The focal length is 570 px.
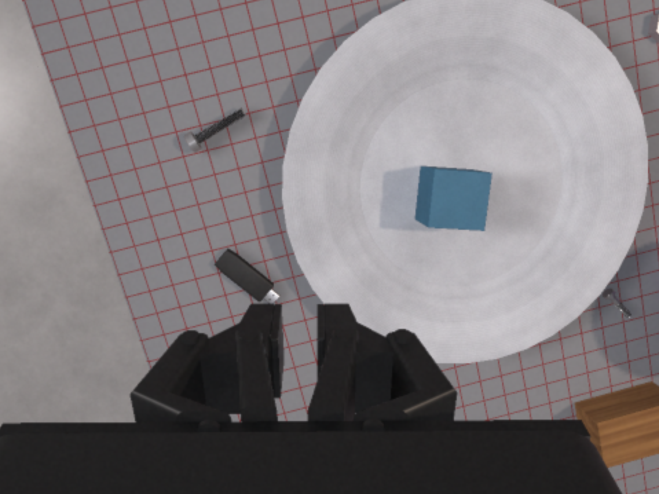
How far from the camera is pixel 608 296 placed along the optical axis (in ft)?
1.196

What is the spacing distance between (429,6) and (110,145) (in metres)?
0.193

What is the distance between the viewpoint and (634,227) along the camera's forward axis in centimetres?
34.7

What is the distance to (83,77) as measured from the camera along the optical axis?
319 mm

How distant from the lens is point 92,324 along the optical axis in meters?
1.305

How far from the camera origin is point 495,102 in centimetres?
33.8

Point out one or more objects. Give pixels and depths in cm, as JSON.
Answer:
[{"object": "plate", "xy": [469, 113], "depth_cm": 33.8}, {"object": "plug", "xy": [246, 277], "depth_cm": 34.2}, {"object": "block", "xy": [453, 198], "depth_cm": 31.4}, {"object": "bolt", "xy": [211, 131], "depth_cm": 32.2}]

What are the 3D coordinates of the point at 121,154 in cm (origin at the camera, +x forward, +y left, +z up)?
(32.8, 11.9, 5.3)

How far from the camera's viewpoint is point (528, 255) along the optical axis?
0.358m

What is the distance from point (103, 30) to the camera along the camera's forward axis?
0.315m

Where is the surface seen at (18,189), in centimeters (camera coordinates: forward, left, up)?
(123.5, 67.2, 12.5)

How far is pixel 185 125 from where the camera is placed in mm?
328
